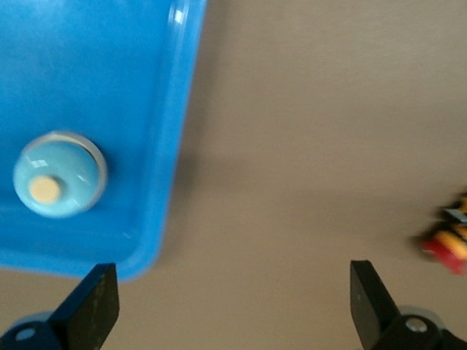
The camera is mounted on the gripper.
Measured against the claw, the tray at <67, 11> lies left.
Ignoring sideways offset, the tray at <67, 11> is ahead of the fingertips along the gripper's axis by 14.6 centimeters.
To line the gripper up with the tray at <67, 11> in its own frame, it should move 13.1 centimeters left and 12.8 centimeters up.
